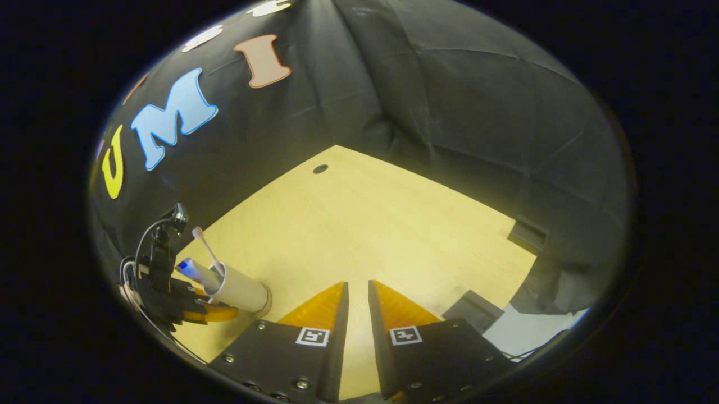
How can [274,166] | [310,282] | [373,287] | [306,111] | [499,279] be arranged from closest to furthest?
[373,287] < [499,279] < [310,282] < [306,111] < [274,166]

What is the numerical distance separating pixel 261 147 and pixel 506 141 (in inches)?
29.24

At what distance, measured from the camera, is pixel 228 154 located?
19.00 inches

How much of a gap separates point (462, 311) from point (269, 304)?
312 mm

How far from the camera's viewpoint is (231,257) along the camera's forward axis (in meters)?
0.38

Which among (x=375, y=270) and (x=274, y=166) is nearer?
(x=375, y=270)

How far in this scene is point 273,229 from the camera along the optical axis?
42.1 centimetres

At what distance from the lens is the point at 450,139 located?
1.426 feet

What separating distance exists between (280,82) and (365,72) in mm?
314

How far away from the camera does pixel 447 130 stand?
41.9 cm

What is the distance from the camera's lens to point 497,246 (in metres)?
0.22

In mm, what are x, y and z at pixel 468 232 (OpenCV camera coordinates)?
(183, 49, 264)

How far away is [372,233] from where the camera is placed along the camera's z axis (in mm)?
328

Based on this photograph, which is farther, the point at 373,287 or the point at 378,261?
the point at 378,261

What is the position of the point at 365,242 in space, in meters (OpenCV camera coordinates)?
(0.009, 0.072, 0.316)

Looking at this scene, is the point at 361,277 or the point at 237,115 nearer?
the point at 361,277

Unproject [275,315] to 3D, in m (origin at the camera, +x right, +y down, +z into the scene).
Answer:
(-0.150, 0.218, 0.237)

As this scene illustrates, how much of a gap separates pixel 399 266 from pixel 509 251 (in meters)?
0.19

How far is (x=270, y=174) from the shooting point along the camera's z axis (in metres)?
0.63

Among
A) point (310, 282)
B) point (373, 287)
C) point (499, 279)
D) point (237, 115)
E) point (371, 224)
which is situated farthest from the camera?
point (237, 115)

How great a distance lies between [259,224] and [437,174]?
1.951ft

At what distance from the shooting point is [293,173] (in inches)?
25.20

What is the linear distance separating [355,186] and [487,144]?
36.2 cm
